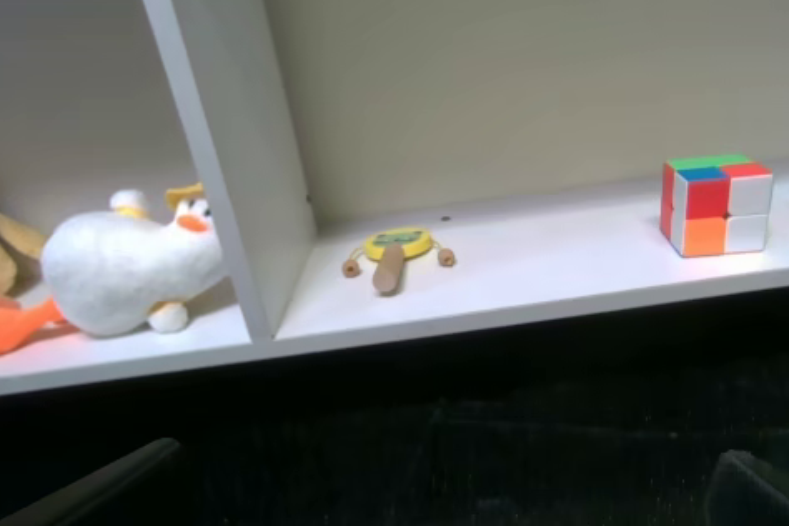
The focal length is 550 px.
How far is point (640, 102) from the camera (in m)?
0.426
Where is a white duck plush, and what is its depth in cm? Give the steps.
Location: (130, 268)
Edge pixels: (85, 213), (100, 336)
Apparent span = √((100 - 85)² + (336 - 213)²) = 124 px
True span ≈ 7.1 cm
Depth = focal length · true span / apparent span = 550 · 7.1 / 124 = 31.5 cm
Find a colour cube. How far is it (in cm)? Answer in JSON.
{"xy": [714, 205], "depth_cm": 32.4}
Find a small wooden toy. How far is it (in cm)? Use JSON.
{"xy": [396, 253], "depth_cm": 37.3}
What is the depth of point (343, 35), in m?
0.383
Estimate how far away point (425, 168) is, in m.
0.435
